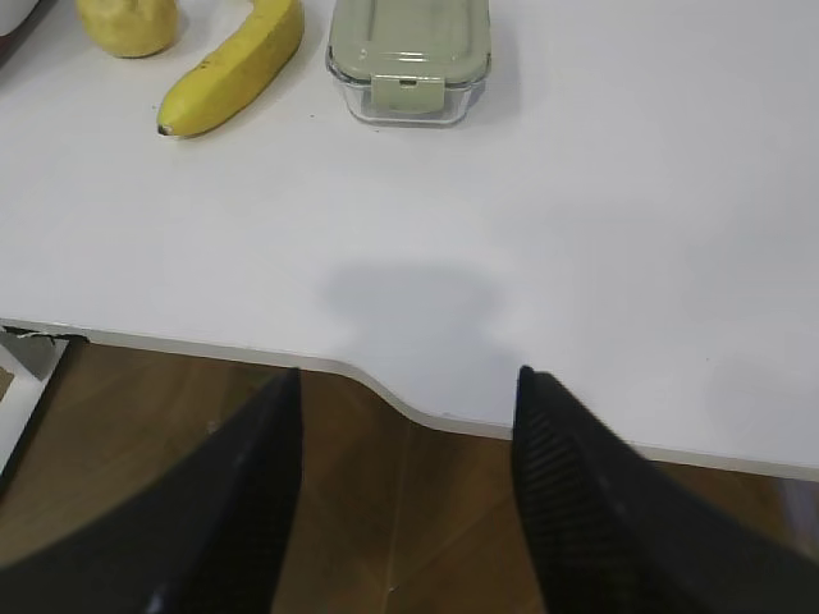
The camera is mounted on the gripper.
Along the direction of approach, how far does the curved notch lie ahead of the tips? Reply in plain English.
Close to 0.182 m.
Along the direction of approach, how far does the lunch box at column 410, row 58 lie ahead of the tips? Reply in plain English.
Close to 0.314 m.
The lunch box: does the gripper go up or down in its camera picture to point straight at it? Reply in plain English.
Direction: up.
